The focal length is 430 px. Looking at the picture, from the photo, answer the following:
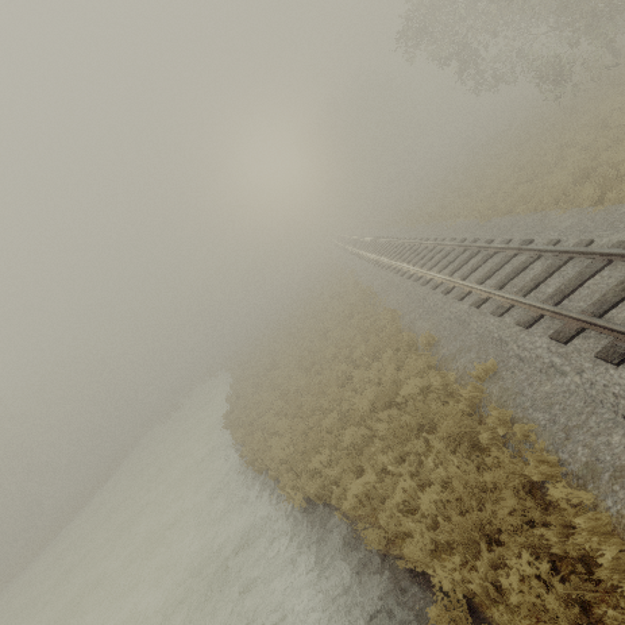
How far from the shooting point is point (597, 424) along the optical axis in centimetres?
598

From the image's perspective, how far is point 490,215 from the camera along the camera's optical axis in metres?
17.3

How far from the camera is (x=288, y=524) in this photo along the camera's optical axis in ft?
35.5

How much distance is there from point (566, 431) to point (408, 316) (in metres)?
8.97

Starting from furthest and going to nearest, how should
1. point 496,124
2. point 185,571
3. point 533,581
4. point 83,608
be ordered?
point 496,124
point 83,608
point 185,571
point 533,581

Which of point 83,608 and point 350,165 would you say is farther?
point 350,165

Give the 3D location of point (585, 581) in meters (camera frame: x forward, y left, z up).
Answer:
(5.04, -3.00, -2.98)

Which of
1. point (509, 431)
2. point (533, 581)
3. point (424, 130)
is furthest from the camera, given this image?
point (424, 130)

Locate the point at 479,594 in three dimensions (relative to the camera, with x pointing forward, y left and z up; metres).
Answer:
(5.52, -2.04, -3.48)

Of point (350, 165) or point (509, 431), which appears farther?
point (350, 165)

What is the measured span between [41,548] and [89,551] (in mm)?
16617

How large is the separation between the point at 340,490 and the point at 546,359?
4776 mm

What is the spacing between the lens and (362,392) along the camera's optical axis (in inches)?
544

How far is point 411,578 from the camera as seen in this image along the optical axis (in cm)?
679

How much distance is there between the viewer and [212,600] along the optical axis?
1081 centimetres

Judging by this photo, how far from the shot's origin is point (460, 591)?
5792 mm

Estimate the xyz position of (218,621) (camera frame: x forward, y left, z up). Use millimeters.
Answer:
(9885, 2215, -7140)

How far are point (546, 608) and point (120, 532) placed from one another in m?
25.4

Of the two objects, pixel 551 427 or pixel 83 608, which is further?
pixel 83 608
